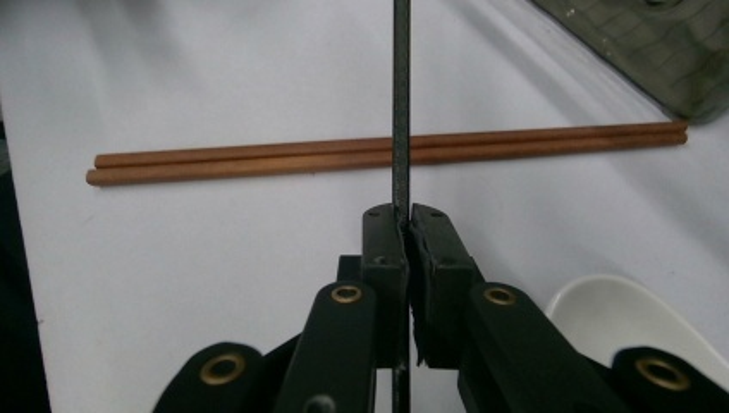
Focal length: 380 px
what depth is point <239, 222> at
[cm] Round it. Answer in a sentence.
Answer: From where the picture was taken, point <239, 222> is about 16 cm away.
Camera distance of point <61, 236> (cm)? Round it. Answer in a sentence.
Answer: Point <61, 236> is at a depth of 17 cm.
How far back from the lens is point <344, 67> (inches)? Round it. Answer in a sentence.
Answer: Seen from the camera, point <344, 67> lies at a depth of 7 in.
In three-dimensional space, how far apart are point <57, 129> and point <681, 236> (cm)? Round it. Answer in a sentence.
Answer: A straight line from point <57, 129> to point <681, 236> would be 29 cm long.
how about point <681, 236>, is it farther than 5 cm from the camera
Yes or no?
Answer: Yes
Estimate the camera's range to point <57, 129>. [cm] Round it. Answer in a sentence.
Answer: The depth of point <57, 129> is 20 cm.
